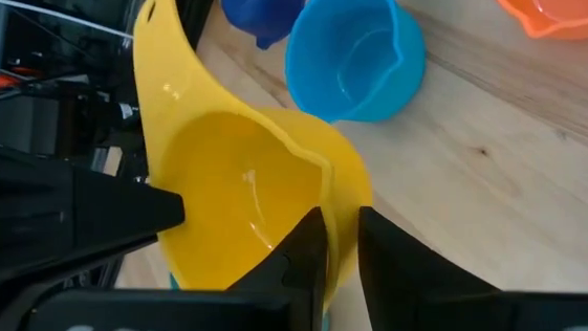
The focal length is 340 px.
**Depth reading at the spot at pixel <121, 247>?**
13.0 centimetres

**Depth of the spot at pixel <196, 233> from the viewer?**
14.7 centimetres

**Compare the depth of the spot at pixel <369, 1> and the spot at pixel <570, 160>. Which is farther?**
the spot at pixel <369, 1>

**Which is closer: the spot at pixel <332, 328>, the spot at pixel <579, 13>?**
the spot at pixel <579, 13>

**Checking: how far is the spot at pixel <196, 233> from the spot at pixel <332, 328>?**
17.2 centimetres

**I want to know how far the spot at pixel <461, 147> is from the camera.**
20.1 centimetres

**how far the spot at pixel <570, 160> from the spot at pixel <369, 1>**
14.6 centimetres

